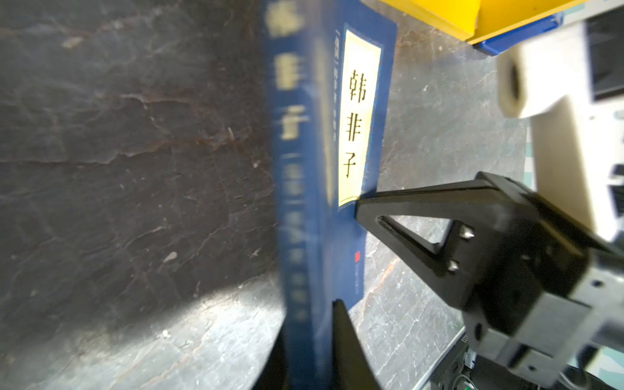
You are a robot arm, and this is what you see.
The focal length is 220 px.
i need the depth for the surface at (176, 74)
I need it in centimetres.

9.6 centimetres

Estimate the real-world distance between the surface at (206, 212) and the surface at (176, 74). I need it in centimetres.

6.0 centimetres

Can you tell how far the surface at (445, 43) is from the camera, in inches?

8.8 inches

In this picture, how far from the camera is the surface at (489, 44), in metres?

0.256 metres

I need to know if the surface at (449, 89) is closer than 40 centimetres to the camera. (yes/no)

yes

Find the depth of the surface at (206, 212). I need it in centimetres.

10.9 centimetres

